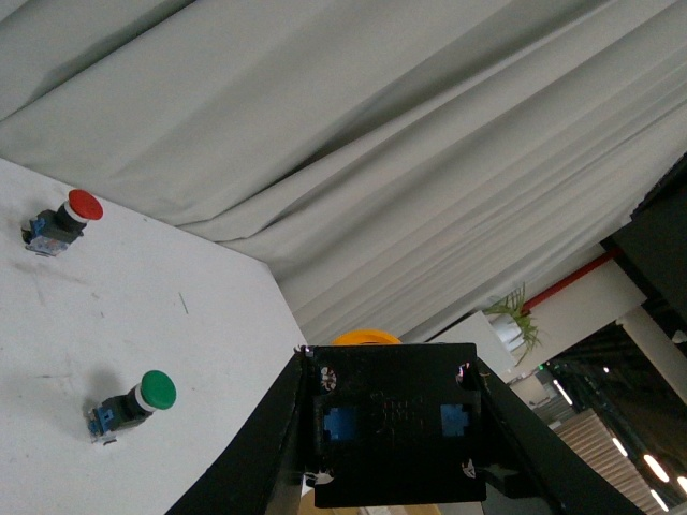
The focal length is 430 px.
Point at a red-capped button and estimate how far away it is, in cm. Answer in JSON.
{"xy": [84, 204], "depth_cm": 44.3}
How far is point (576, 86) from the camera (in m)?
0.884
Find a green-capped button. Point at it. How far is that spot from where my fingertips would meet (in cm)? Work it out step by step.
Where the fingertips would meet: pixel (382, 353), depth ~ 10.2 cm
Green-capped button: pixel (158, 391), depth ~ 38.5 cm
Ahead = object depth - fingertip depth = 38.5 - 10.2 = 28.3 cm
Right of the fingertips ~ -17.7 cm
Down from the fingertips ~ 9.4 cm
Total distance = sqrt(ahead**2 + right**2 + down**2) = sqrt(28.3**2 + (-17.7)**2 + 9.4**2) = 34.7 cm
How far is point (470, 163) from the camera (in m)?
0.963
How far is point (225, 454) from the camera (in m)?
0.067
